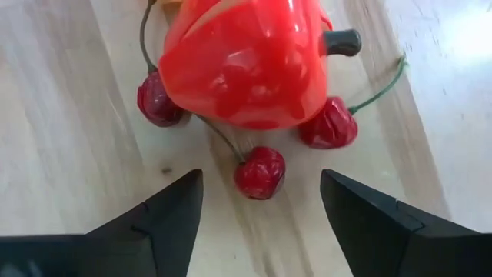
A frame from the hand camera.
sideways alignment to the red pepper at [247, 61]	left 1 cm
